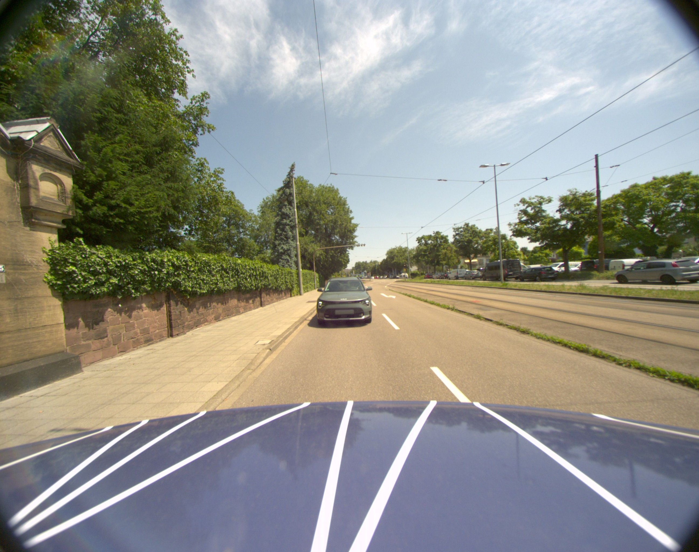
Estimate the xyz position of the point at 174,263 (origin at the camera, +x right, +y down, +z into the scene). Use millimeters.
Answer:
(-4753, -408, 6617)

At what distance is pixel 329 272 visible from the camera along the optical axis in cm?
4079

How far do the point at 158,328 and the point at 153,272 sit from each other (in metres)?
1.50

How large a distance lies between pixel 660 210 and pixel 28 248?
5722 centimetres

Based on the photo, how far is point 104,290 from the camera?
464 cm

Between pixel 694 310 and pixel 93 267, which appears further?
pixel 694 310

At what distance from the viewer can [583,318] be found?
281 inches

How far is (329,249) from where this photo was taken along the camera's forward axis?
3679 cm

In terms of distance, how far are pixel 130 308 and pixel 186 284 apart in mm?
1641

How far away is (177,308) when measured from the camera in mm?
6855

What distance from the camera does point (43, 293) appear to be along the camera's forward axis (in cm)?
388

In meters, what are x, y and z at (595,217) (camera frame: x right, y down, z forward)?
(22.54, -5.65, 22.66)

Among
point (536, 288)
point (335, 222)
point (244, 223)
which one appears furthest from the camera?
point (335, 222)

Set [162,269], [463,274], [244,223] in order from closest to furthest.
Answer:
[162,269]
[244,223]
[463,274]

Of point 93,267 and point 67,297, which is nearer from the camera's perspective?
point 67,297

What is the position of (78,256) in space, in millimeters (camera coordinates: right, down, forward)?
(-4783, -387, 4303)

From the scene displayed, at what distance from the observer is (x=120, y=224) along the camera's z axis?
509 cm

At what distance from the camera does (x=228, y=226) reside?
2832 centimetres

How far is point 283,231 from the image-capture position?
1058 inches

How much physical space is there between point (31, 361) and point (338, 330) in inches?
237

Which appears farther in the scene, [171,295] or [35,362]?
[171,295]

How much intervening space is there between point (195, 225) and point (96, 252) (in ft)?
20.2

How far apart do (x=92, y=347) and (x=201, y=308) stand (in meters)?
3.52
